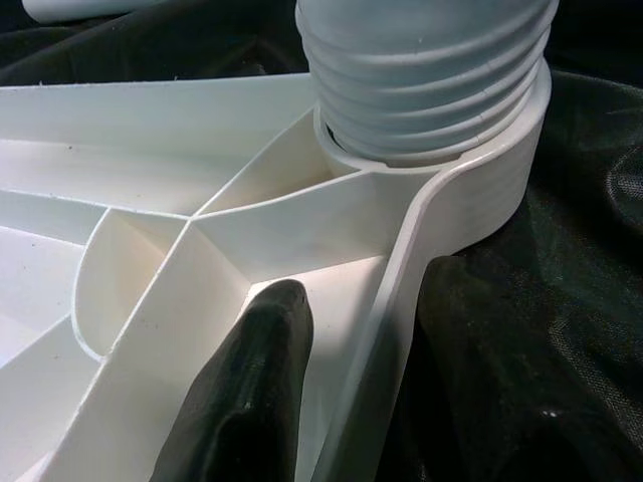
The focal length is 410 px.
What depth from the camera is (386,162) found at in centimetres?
10.1

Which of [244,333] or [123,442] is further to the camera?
[123,442]

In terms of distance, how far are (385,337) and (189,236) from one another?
73mm

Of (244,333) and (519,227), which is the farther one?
(519,227)

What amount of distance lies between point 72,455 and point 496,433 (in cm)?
8.9

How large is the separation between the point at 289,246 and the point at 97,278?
61 millimetres

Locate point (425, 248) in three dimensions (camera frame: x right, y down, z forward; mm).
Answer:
(23, 2, 93)

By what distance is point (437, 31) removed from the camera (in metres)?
0.073

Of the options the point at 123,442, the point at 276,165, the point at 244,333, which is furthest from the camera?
the point at 276,165

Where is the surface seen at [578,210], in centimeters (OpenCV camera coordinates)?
(7.2, -0.9, 11.6)

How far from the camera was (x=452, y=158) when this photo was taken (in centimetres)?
9.2

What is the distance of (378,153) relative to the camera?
10.1cm

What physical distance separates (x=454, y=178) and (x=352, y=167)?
0.027 m

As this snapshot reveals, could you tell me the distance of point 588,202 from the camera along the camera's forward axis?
0.377 feet

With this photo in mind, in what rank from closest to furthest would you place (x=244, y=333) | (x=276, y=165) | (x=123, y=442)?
(x=244, y=333) → (x=123, y=442) → (x=276, y=165)

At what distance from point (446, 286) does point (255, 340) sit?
0.125ft

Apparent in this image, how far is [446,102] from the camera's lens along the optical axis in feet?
0.277

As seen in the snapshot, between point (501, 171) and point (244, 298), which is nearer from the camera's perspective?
point (501, 171)

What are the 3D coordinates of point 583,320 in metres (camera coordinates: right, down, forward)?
(0.063, 0.020, 0.099)

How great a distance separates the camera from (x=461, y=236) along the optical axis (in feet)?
0.367

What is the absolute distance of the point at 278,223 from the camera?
12.2 cm

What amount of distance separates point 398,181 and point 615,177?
0.215 ft

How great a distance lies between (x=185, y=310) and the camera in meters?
0.121
